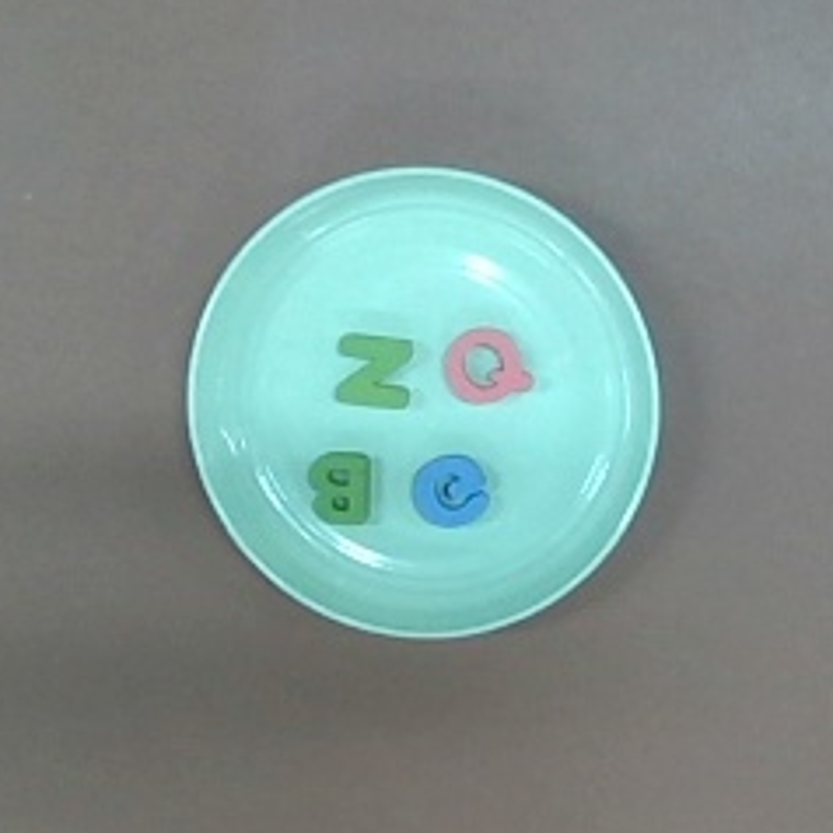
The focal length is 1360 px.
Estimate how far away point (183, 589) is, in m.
0.610
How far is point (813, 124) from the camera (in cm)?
56.8
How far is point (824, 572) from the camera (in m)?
0.603
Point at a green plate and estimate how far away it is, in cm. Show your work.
Location: (418, 358)
Edge pixels: (190, 402), (656, 402)
Apparent size = 656 - 190 = 466 px
Real size ~ 19.6 cm
Depth = focal length * real size / apparent size = 1360 * 19.6 / 466 = 57.2 cm
